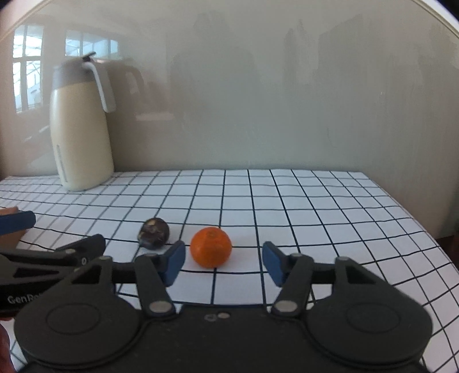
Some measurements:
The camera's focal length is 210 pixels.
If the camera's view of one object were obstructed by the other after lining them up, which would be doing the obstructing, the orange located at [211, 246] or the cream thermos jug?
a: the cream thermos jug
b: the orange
b
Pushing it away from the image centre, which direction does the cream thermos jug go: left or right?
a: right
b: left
b
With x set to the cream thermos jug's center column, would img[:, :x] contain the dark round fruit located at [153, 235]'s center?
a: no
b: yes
a
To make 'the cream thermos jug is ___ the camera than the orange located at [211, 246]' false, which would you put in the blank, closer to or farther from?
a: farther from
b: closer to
b
